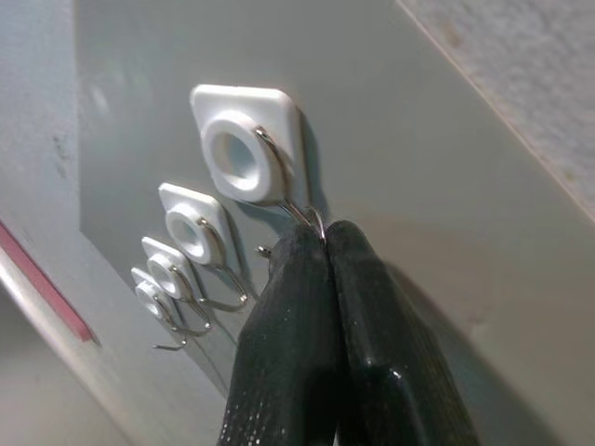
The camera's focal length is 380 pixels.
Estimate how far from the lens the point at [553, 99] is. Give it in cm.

roughly 7.1 cm

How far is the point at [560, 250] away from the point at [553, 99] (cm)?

roughly 3.2 cm

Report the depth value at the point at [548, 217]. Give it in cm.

roughly 7.9 cm

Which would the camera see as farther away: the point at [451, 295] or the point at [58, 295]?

the point at [58, 295]

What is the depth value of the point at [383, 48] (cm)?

roughly 8.2 cm

